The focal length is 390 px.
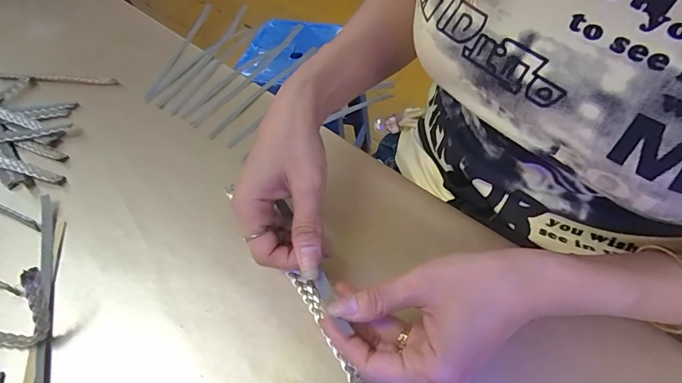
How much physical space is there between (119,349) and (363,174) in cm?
24.2

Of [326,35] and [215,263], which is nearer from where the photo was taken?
[215,263]

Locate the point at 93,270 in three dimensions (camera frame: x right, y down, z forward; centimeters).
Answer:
(-20.7, 6.6, 31.5)

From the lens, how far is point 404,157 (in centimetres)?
42.7

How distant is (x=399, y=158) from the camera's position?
435mm

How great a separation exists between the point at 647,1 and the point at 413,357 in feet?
0.646

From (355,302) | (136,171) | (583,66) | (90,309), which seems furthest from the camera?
(136,171)

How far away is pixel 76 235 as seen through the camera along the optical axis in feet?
1.106

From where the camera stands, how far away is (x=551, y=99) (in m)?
0.204

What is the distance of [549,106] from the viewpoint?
206mm

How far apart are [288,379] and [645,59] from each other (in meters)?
0.264

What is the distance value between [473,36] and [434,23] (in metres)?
0.027

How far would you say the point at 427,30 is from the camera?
24.3 cm

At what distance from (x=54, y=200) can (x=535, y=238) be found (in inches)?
16.67

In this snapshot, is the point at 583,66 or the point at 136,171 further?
the point at 136,171

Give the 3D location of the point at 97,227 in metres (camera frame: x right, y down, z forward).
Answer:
(-0.223, 0.033, 0.345)

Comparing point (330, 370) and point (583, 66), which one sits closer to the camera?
point (583, 66)

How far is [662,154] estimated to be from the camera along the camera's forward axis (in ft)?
0.590

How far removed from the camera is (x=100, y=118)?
427mm

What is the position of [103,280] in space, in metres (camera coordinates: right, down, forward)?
(-0.194, 0.072, 0.310)

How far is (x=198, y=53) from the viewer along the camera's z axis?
48.7 centimetres

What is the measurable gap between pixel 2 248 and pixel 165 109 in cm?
20.0

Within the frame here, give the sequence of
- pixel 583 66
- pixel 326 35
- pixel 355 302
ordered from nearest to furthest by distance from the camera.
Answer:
pixel 583 66, pixel 355 302, pixel 326 35
